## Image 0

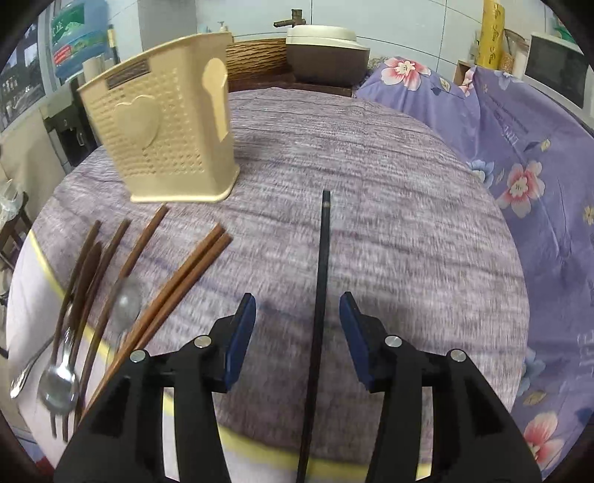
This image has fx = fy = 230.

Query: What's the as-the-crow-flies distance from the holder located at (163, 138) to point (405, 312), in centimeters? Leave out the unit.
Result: 23.4
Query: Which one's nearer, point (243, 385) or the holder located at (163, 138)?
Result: point (243, 385)
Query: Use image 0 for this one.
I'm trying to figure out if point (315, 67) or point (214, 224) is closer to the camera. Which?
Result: point (214, 224)
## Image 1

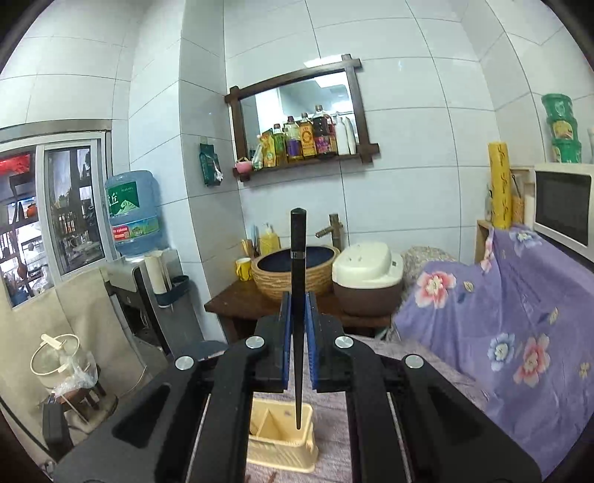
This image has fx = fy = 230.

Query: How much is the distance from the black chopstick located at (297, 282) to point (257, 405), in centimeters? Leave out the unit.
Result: 29.9
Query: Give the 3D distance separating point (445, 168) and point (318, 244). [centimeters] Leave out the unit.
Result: 77.0
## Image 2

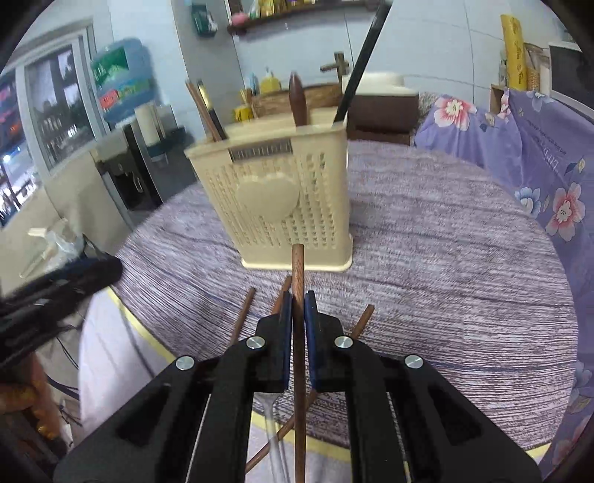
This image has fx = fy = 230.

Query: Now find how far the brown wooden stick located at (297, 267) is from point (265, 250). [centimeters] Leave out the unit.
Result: 12.3
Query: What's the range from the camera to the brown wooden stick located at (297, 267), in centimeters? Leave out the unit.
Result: 13.2
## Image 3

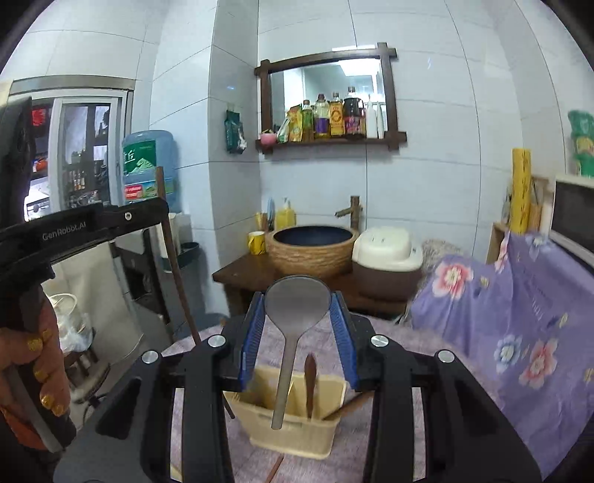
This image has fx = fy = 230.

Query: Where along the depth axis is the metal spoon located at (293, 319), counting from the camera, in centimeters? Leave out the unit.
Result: 11.7
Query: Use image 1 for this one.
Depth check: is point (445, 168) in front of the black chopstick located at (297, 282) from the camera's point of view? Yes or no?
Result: No.
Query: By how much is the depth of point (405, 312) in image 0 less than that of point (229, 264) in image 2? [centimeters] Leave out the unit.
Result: 14.3
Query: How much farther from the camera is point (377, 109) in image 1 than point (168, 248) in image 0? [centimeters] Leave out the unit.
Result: 74.6
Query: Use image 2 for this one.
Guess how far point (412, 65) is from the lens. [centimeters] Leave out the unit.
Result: 71.0
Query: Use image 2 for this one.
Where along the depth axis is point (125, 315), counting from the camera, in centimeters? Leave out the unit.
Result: 24.4
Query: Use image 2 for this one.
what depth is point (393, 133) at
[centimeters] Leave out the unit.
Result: 58.1
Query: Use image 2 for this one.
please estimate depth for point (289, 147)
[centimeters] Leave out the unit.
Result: 15.9
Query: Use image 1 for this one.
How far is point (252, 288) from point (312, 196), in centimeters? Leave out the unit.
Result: 55.0
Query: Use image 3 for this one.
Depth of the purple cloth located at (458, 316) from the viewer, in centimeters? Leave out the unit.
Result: 54.8
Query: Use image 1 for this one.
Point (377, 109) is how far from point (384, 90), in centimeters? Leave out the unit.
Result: 11.3
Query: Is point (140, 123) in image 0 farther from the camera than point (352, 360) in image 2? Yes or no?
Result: Yes.
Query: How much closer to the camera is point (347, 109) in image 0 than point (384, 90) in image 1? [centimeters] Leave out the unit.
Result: 51.3
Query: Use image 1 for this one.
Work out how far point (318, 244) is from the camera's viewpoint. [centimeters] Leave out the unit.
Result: 120.1
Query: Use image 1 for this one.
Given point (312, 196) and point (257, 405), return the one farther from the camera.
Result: point (312, 196)
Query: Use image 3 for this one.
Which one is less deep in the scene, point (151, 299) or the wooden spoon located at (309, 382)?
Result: wooden spoon located at (309, 382)
